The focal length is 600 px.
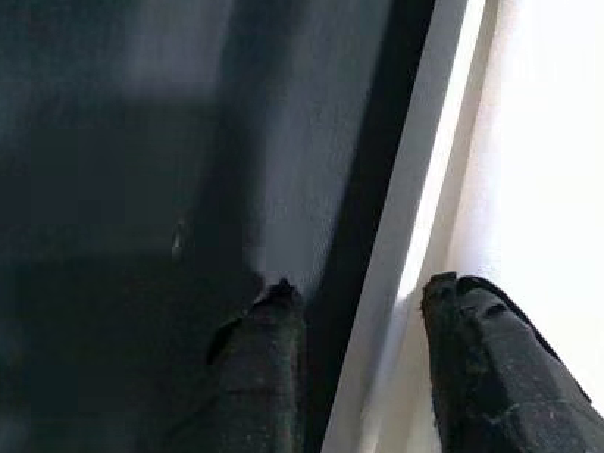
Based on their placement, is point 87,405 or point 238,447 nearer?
point 238,447

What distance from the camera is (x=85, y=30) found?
0.408 ft

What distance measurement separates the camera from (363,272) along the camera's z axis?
120 millimetres

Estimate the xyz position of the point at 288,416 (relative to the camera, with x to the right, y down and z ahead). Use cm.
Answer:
(-0.1, 2.2, 6.9)

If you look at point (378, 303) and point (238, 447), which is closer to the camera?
point (238, 447)

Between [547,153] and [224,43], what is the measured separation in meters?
0.070

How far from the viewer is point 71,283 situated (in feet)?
0.401

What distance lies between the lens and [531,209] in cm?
11.3

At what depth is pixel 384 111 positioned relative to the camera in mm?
125

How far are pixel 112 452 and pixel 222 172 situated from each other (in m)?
0.061

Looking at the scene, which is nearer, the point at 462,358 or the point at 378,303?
the point at 462,358

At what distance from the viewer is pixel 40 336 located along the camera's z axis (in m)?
0.121

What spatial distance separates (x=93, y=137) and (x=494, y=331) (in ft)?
0.289

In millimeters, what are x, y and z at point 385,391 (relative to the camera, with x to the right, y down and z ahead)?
(14, 28, 99)

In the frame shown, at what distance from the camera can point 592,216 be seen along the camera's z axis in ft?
0.371

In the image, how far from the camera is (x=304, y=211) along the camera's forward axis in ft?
0.410

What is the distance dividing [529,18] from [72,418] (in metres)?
0.123

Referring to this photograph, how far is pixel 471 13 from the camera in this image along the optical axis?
0.362 feet

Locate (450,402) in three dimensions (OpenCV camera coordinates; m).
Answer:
(0.020, 0.024, 0.080)

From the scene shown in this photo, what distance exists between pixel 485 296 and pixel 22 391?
9.2 centimetres

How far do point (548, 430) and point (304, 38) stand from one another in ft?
0.305
